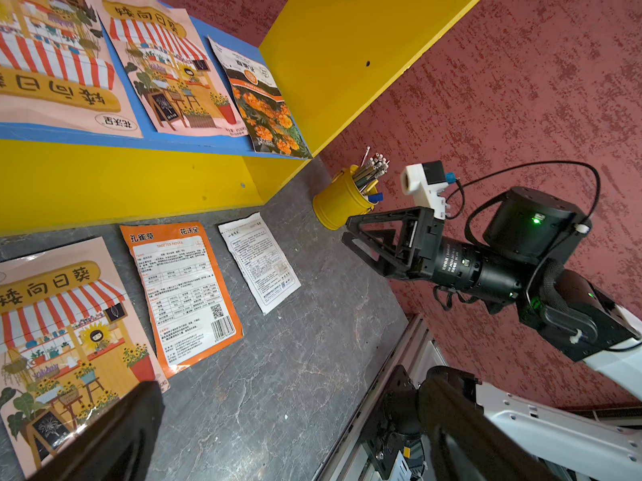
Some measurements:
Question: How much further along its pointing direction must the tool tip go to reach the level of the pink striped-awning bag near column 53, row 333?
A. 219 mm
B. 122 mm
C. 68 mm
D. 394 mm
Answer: B

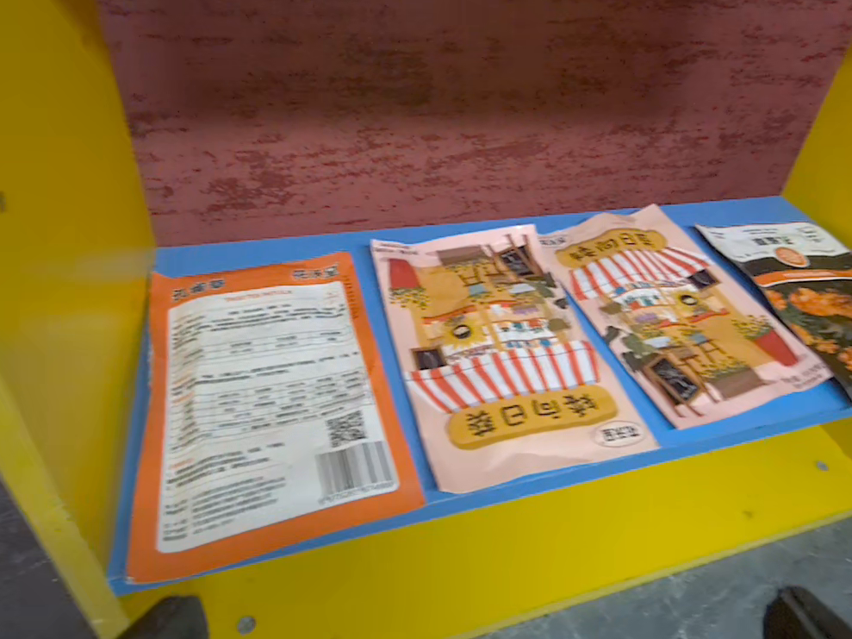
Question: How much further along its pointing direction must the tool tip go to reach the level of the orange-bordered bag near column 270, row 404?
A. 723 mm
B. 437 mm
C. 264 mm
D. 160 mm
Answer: D

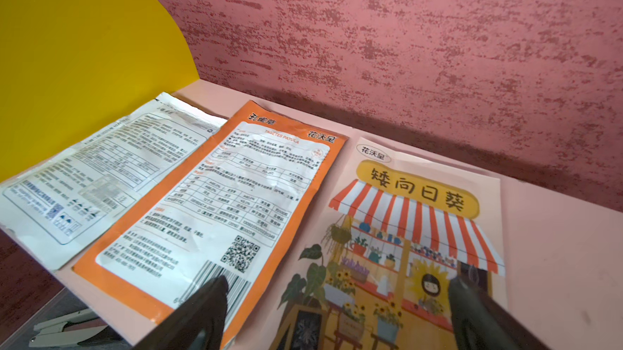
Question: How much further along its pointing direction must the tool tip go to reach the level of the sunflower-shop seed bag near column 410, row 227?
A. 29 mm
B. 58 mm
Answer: B

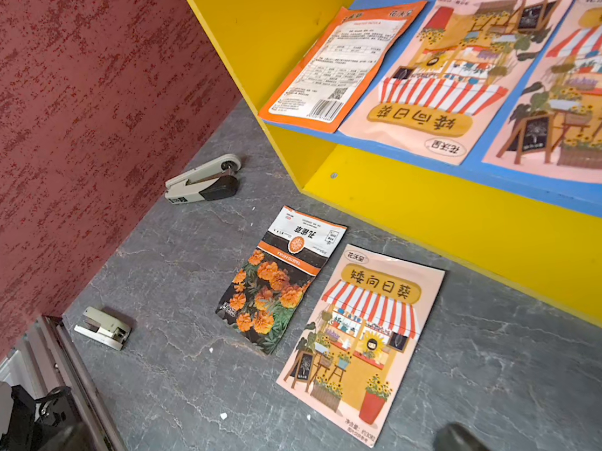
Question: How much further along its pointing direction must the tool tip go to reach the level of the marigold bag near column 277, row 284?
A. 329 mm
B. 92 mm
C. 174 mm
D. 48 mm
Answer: A

